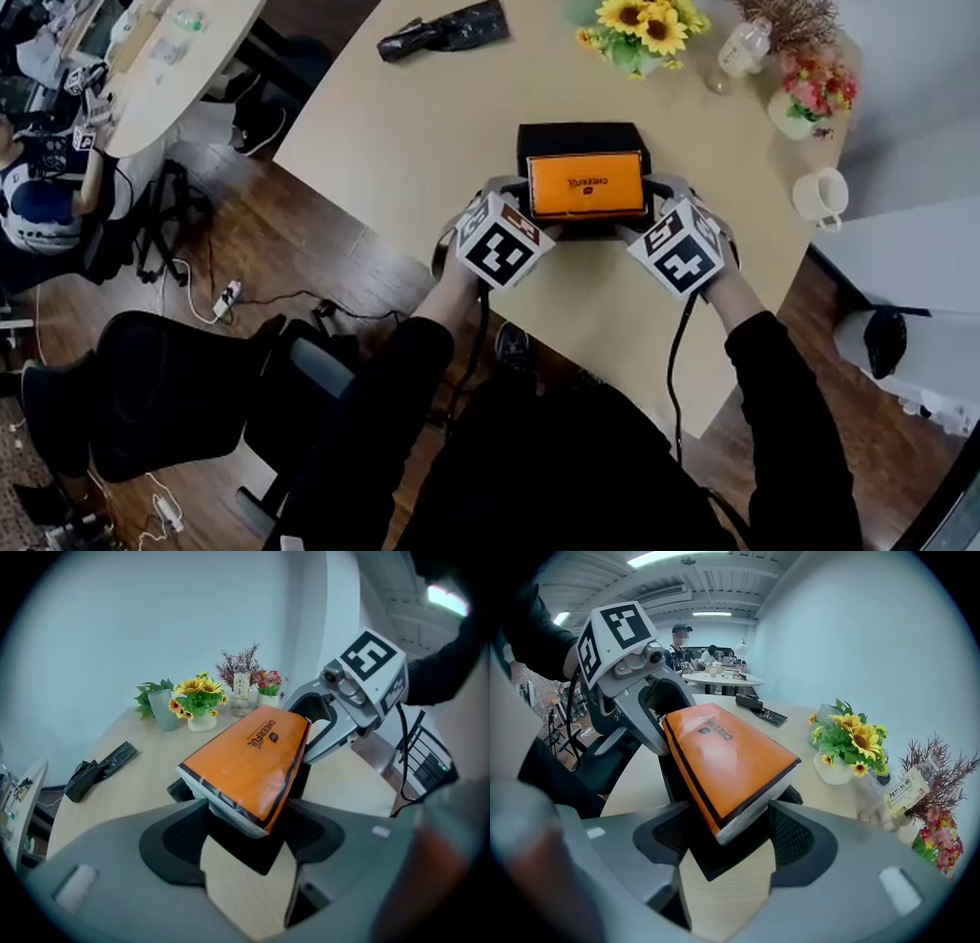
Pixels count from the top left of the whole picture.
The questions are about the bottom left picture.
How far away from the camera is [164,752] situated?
11.70 inches

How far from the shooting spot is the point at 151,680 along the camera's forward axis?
0.589 meters

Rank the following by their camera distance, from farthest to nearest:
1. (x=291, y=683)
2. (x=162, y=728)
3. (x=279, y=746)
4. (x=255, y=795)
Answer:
(x=291, y=683) → (x=162, y=728) → (x=279, y=746) → (x=255, y=795)

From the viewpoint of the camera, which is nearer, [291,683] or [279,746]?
[279,746]

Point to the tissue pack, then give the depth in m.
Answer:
(249, 762), 0.093 m

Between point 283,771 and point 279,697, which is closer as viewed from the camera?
point 283,771

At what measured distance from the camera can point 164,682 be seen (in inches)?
18.59

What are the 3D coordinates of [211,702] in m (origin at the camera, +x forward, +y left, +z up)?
(0.337, 0.102, 0.132)

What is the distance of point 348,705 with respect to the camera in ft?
0.382

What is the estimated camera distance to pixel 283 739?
0.385 feet

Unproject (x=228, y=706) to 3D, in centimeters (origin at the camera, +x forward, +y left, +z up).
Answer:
(57.4, 8.3, 19.6)

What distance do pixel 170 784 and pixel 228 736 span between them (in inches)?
8.18

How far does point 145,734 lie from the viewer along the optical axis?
1.161 feet

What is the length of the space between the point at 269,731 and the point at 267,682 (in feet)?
1.378

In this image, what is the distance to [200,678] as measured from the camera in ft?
1.113

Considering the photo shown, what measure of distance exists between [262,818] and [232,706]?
55.9 cm

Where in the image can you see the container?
[260,850]

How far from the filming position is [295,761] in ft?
0.333

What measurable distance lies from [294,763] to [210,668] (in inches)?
33.80
